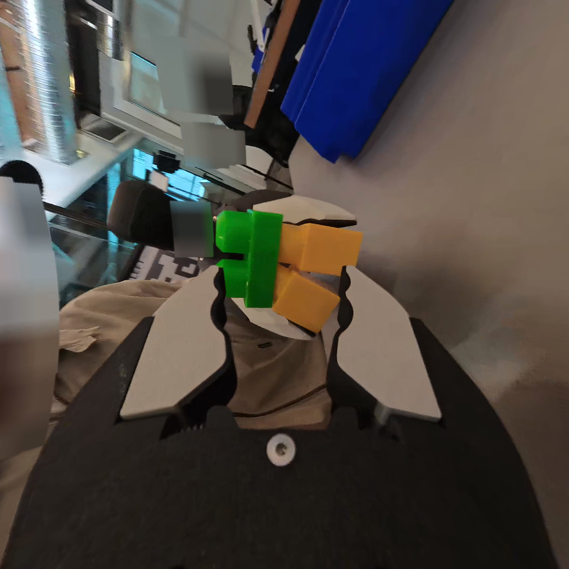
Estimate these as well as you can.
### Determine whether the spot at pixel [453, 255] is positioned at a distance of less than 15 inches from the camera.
Yes

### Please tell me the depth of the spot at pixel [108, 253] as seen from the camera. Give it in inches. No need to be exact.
Somewhere near 162 inches.

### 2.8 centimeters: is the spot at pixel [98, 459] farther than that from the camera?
Yes

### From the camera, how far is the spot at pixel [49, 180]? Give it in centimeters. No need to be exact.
It's roughly 278 centimeters from the lens.

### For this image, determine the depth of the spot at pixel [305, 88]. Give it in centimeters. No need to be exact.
Somewhere near 44 centimeters.

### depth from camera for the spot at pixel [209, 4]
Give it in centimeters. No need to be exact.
Maybe 353 centimeters.

